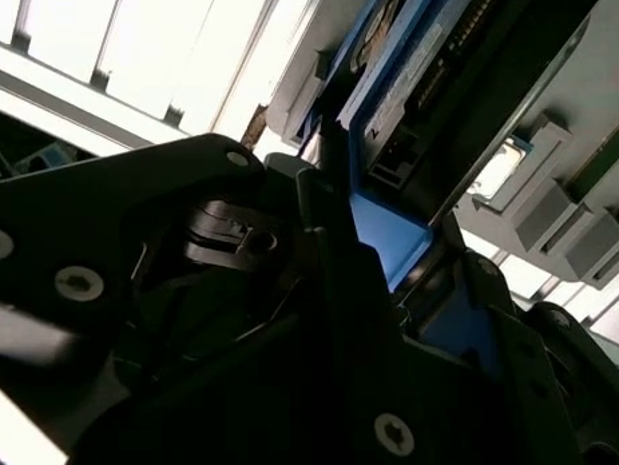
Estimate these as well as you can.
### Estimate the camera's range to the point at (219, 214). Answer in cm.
Around 10.4 cm.

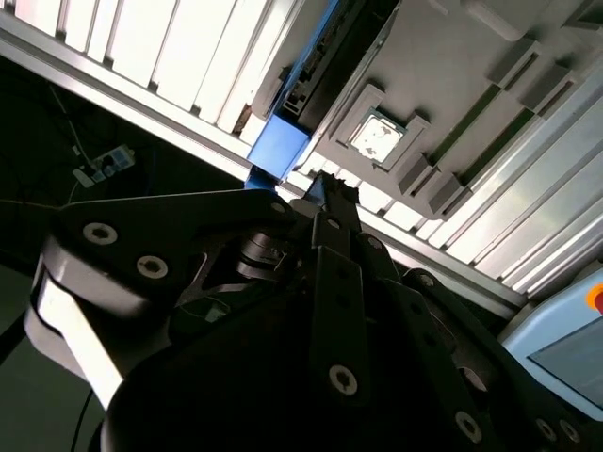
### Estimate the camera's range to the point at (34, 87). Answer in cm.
Around 115.3 cm.

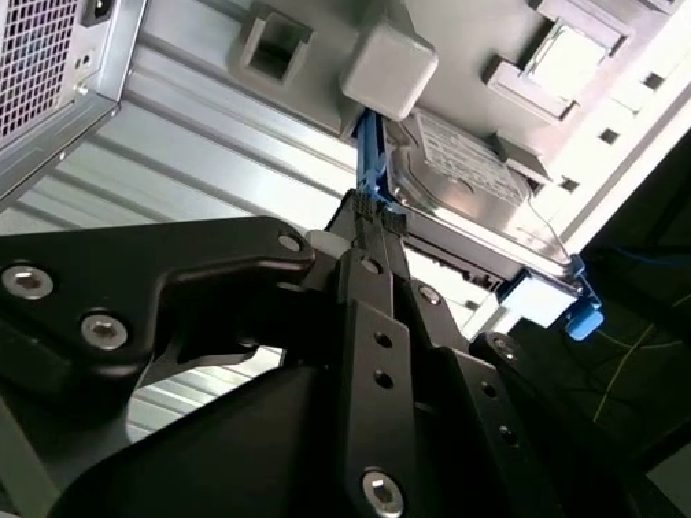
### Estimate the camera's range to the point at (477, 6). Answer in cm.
Around 31.3 cm.

